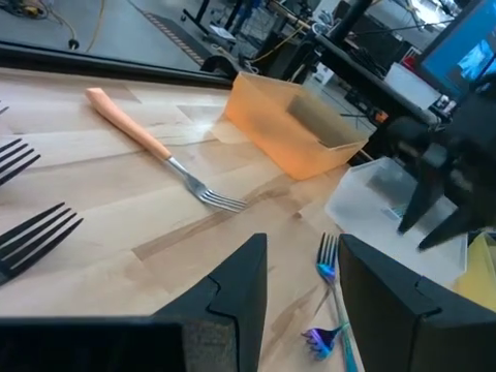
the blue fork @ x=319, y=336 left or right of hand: right
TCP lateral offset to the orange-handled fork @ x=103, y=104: 0.183 m left
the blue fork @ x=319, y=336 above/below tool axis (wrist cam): 0.150 m down
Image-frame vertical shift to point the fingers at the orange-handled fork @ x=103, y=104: up
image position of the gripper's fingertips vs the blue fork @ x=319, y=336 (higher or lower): higher
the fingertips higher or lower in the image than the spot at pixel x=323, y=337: higher
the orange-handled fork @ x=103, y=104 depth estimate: 0.337 m
